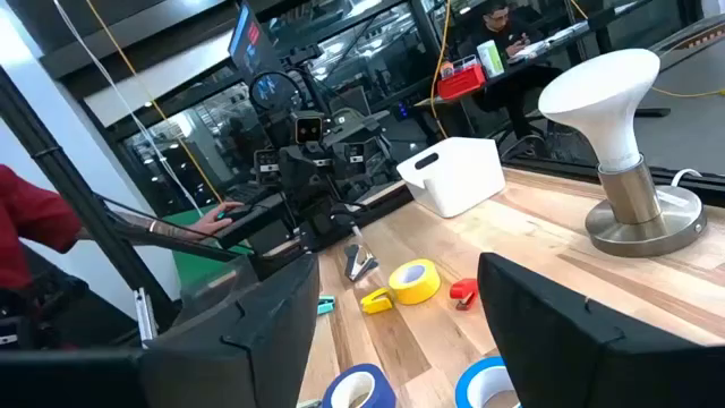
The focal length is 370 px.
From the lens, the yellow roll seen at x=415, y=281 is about 0.44 m away.
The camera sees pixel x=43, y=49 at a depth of 3.02 m.
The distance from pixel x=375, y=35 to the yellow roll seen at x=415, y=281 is 3.69 m.
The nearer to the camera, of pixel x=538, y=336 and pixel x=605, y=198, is pixel x=538, y=336.
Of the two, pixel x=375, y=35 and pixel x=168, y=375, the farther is pixel x=375, y=35.
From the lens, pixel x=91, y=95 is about 3.25 m away.
